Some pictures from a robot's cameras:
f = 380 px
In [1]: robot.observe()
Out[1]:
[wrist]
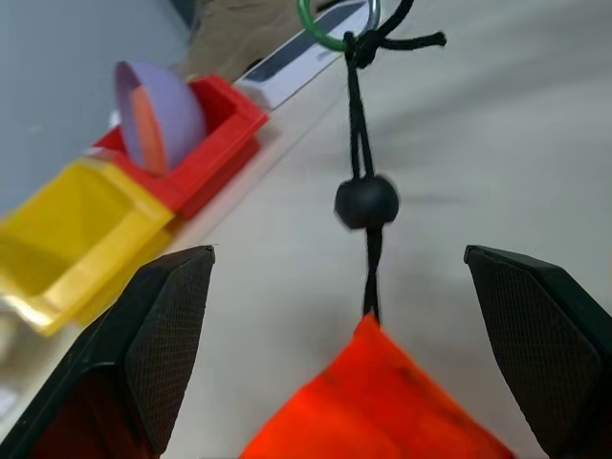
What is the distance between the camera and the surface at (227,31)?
roughly 21.8 inches
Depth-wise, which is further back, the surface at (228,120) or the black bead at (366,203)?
the surface at (228,120)
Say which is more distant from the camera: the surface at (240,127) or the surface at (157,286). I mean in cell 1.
the surface at (240,127)
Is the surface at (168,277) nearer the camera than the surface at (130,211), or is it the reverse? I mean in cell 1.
the surface at (168,277)
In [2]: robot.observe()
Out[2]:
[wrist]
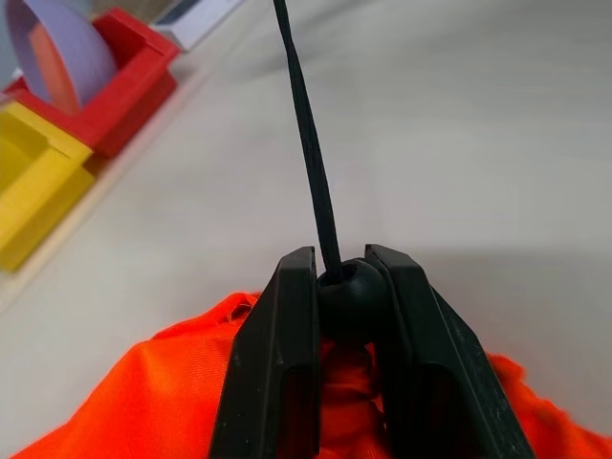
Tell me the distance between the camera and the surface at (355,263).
roughly 3.2 inches
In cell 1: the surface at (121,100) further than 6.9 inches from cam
yes
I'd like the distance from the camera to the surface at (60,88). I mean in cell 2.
roughly 12.7 inches
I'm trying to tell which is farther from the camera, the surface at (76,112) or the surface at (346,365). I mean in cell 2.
the surface at (76,112)
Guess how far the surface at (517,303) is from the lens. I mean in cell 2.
roughly 3.7 inches
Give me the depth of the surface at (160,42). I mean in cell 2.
roughly 12.9 inches
